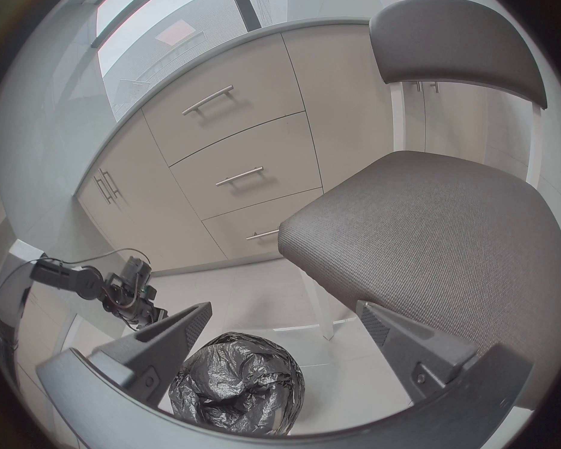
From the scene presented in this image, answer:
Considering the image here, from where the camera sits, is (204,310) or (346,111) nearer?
(204,310)

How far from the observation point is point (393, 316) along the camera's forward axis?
0.201 feet

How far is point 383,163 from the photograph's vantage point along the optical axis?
23.3 centimetres

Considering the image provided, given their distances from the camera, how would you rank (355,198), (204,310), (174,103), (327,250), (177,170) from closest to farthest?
(204,310), (327,250), (355,198), (174,103), (177,170)

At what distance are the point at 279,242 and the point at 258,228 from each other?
0.410m

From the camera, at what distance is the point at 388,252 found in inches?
3.64

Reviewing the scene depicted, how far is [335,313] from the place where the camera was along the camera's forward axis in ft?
1.533

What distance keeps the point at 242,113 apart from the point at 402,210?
40.9 cm

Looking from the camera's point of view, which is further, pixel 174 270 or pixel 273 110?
pixel 174 270

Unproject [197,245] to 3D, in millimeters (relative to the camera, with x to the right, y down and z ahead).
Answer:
(-359, 89, 625)

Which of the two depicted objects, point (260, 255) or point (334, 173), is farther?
point (260, 255)

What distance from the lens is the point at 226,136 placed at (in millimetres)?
378

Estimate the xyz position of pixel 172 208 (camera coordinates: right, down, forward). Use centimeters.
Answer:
(-40.8, -6.1, 51.6)

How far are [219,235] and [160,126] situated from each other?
431 millimetres

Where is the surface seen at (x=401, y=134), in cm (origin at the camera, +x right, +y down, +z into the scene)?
(28.0, -20.9, 27.1)

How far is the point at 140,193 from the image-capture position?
473 mm

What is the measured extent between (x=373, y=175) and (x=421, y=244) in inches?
5.71

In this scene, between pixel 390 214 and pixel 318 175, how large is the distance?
0.351 metres

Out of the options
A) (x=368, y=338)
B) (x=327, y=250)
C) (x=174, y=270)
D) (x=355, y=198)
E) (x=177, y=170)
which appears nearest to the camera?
(x=327, y=250)

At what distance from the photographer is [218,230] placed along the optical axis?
0.575 metres

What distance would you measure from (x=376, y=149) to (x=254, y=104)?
1.188 feet

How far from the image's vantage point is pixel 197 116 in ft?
1.114

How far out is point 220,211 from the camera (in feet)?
1.723
